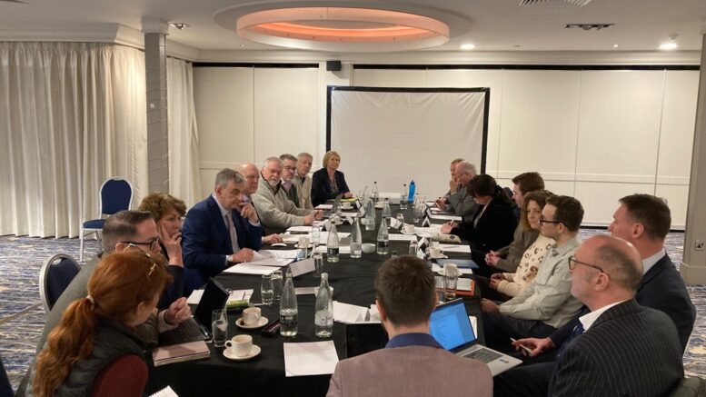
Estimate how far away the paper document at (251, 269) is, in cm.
320.3
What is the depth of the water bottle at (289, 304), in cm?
226.6
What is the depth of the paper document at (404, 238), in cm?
439.1
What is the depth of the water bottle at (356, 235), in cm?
372.9
